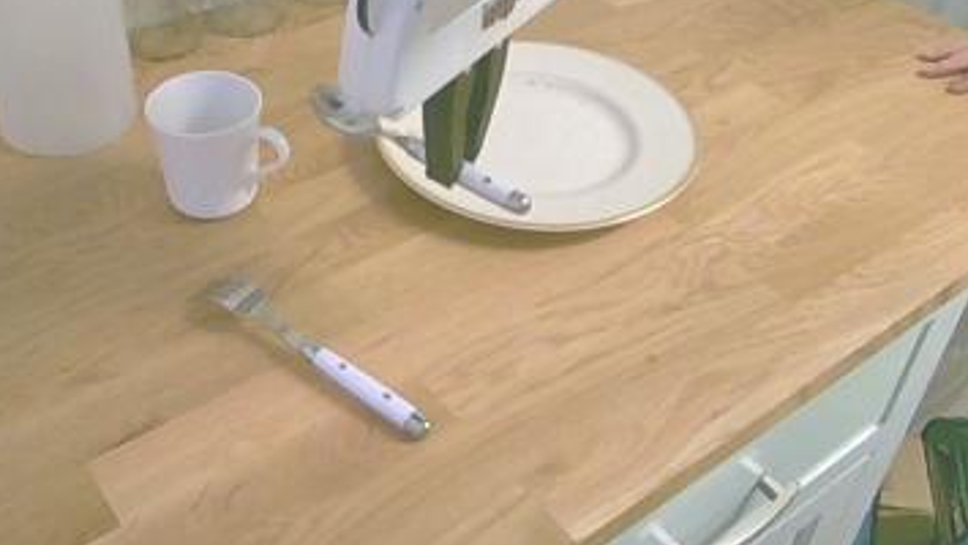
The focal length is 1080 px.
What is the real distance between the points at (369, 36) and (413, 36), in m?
0.021
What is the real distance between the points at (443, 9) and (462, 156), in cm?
13.0
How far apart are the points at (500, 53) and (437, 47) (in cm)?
9.0
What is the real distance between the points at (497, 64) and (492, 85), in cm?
1.4
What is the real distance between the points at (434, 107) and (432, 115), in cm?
0.8
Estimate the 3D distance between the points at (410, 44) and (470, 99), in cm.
10.8
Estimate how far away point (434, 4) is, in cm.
51.1
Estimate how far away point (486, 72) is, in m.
0.610
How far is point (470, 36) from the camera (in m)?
0.555
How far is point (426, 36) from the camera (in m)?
0.519
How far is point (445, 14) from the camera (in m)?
0.530
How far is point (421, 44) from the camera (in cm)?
51.7
